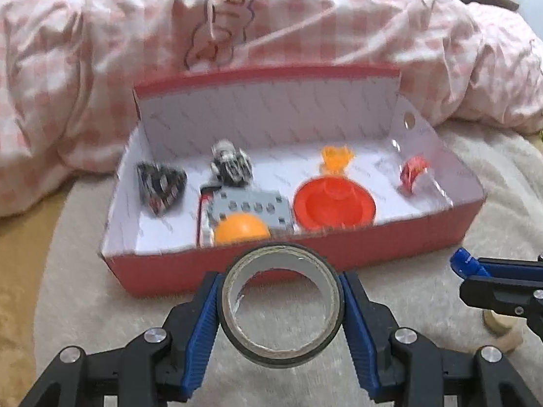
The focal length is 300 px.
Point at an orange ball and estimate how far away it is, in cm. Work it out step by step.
Position in the image: (241, 226)
Edges: (214, 231), (264, 223)
Span in pixels = sqrt((264 - 214)^2 + (231 - 223)^2) = 51 px
Real span: about 3.3 cm
Distance = focal length * real span / span in pixels = 300 * 3.3 / 51 = 19.4 cm
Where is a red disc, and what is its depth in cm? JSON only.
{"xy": [325, 202], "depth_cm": 24.6}
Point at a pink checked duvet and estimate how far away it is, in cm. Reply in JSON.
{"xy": [28, 102], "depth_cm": 21.1}
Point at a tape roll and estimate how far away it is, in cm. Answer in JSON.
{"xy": [292, 257], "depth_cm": 11.9}
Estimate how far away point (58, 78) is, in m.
0.219
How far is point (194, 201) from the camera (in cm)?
25.9
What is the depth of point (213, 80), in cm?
25.7
